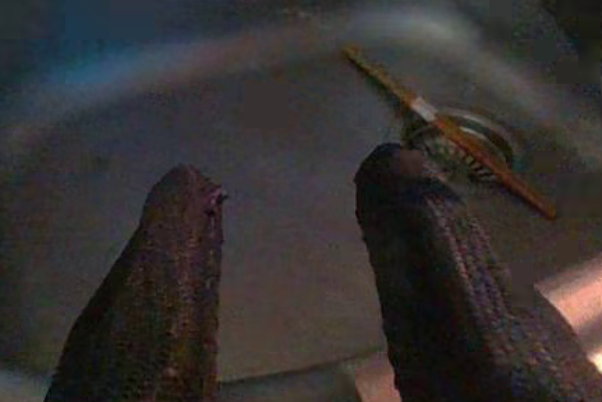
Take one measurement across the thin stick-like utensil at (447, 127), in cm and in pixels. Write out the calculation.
True size ~ 21.4 cm
Endpoints: (347, 47), (556, 215)
Apparent size = sqrt((556 - 347)**2 + (215 - 47)**2) = 268 px
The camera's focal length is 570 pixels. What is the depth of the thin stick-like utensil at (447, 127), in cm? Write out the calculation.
Distance from the camera = focal length * true size / apparent size = 570 * 21.4 / 268 = 45.5 cm
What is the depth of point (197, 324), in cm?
6.7
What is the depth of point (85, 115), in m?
0.421
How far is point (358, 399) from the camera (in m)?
0.094
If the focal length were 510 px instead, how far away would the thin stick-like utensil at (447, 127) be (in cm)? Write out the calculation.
Distance from the camera = focal length * true size / apparent size = 510 * 21.4 / 268 = 40.7 cm
